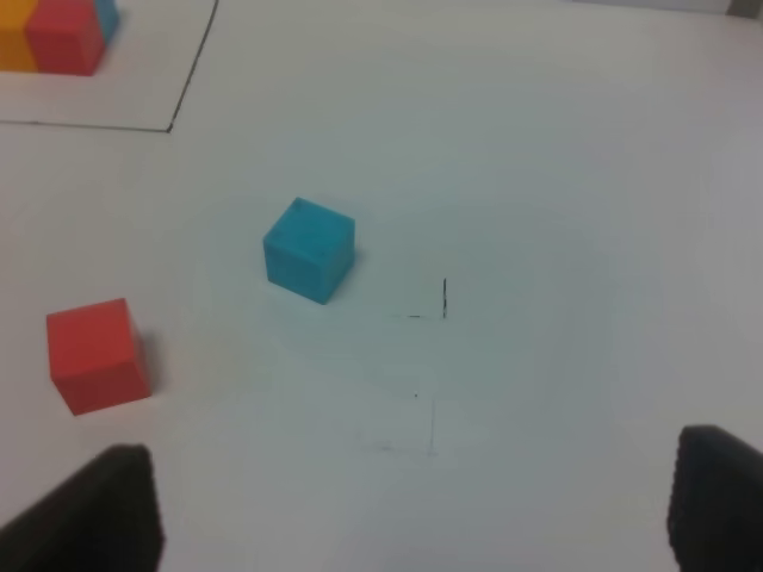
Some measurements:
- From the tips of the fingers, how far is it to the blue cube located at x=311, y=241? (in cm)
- 30.9 centimeters
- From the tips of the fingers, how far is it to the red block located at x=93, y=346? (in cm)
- 29.0 centimeters
